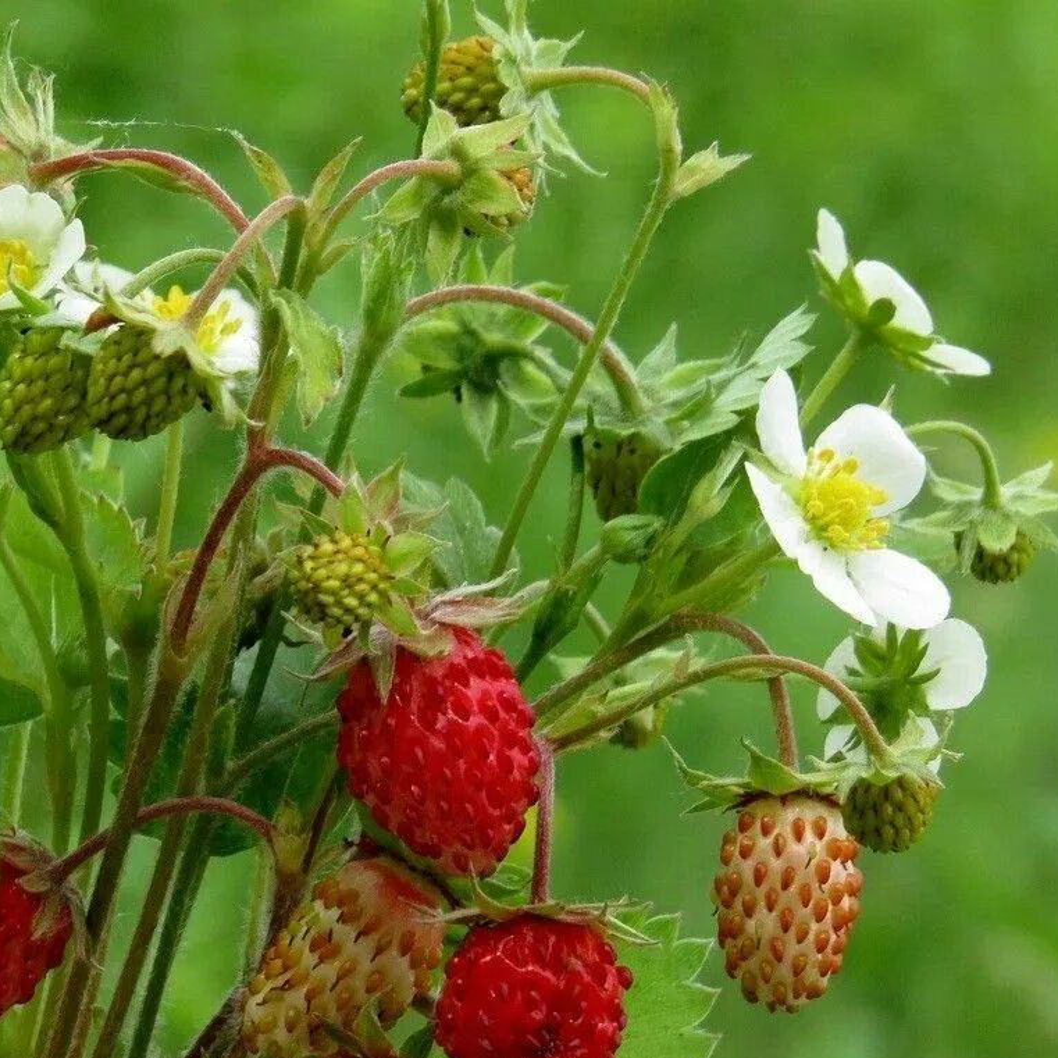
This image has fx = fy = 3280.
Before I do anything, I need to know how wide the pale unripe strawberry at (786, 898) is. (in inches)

0.4 inches

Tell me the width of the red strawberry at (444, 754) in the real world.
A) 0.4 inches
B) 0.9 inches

A

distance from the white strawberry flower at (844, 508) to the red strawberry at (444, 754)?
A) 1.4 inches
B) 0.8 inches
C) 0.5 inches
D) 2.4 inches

A

